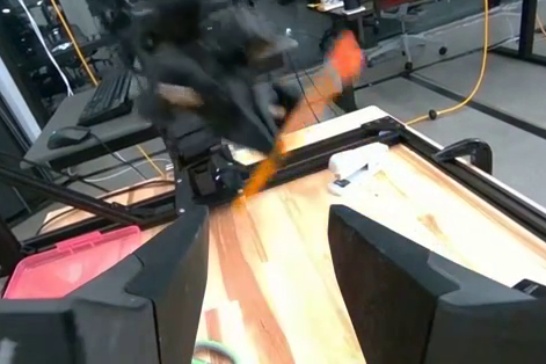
Q1. Determine the physical width of the white stapler.
A1. ~5.4 centimetres.

